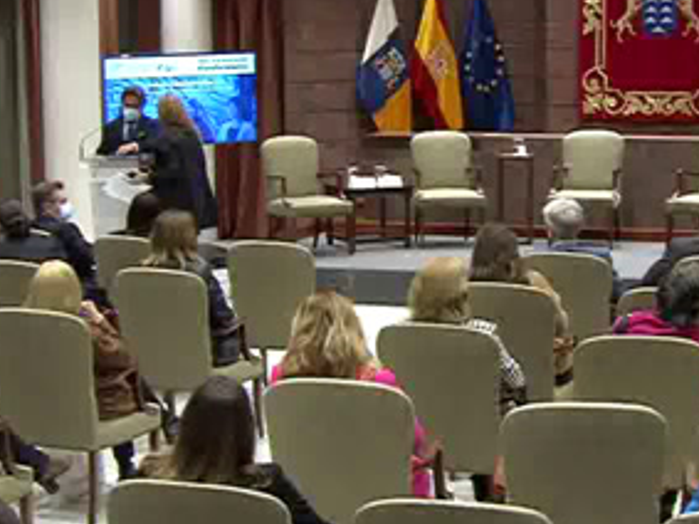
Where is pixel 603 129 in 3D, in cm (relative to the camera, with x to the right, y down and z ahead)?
(198, -103, 1434)

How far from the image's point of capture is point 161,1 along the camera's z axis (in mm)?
15212

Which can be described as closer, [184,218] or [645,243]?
[184,218]

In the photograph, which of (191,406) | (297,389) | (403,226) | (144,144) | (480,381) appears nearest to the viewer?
(191,406)

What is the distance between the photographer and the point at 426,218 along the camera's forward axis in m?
14.8

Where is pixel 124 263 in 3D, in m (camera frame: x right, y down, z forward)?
(-1.10, 0.01, 9.03)

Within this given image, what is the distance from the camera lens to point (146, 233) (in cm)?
938

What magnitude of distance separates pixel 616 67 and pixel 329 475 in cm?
979

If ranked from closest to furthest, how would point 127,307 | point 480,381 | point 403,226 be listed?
point 480,381
point 127,307
point 403,226

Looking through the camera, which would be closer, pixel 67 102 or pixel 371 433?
pixel 371 433

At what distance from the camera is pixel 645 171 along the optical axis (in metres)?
13.9

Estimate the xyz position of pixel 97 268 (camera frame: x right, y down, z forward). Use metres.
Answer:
(-1.25, 0.03, 9.16)

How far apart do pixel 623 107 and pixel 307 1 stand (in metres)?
2.71

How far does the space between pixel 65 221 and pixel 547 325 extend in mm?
3227

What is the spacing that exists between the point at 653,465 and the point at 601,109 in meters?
9.93

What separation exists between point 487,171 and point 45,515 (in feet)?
24.9

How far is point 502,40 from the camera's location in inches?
589

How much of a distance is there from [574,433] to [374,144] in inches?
397

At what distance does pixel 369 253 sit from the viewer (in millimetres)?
13356

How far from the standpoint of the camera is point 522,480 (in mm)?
4884

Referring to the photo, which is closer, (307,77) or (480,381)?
(480,381)

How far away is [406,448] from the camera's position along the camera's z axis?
16.3 feet

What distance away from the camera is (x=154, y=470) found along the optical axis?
14.1ft
